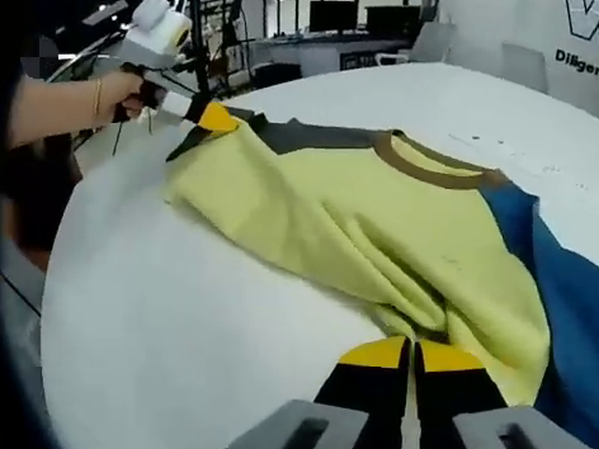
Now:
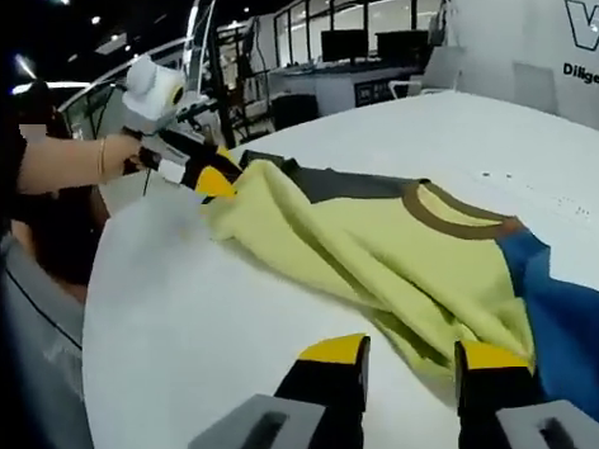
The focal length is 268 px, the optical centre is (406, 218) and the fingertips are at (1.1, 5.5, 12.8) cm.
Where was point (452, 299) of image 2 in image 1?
[435, 271]
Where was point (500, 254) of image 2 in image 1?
[485, 205]
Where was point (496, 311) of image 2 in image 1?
[488, 280]
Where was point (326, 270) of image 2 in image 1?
[288, 235]
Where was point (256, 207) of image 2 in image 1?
[216, 164]
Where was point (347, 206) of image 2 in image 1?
[313, 156]
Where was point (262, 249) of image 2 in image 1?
[217, 211]
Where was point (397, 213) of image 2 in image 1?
[369, 162]
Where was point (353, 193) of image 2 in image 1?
[321, 144]
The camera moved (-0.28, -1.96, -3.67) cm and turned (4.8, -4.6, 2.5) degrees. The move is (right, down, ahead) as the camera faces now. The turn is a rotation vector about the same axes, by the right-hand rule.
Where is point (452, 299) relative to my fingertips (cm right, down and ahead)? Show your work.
Same point in image 1: (435, 271)
Lens distortion: too large to triangulate
Depth by eye ≈ 17.3 cm
Right of the camera ≈ 3.1 cm
Down from the camera ≈ 5.5 cm
Offset = (right, down, depth) − fingertips = (3.1, 5.5, 17.3) − (1.1, 5.5, 12.8) = (2.0, 0.0, 4.5) cm
Between the fingers? no
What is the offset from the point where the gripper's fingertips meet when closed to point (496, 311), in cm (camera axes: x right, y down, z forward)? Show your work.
Same point in image 1: (488, 280)
Lens distortion: too large to triangulate
Depth by eye ≈ 16.1 cm
Right of the camera ≈ 5.9 cm
Down from the camera ≈ 6.1 cm
Offset = (right, down, depth) − fingertips = (5.9, 6.1, 16.1) − (1.1, 5.5, 12.8) = (4.8, 0.6, 3.3) cm
Between the fingers? no
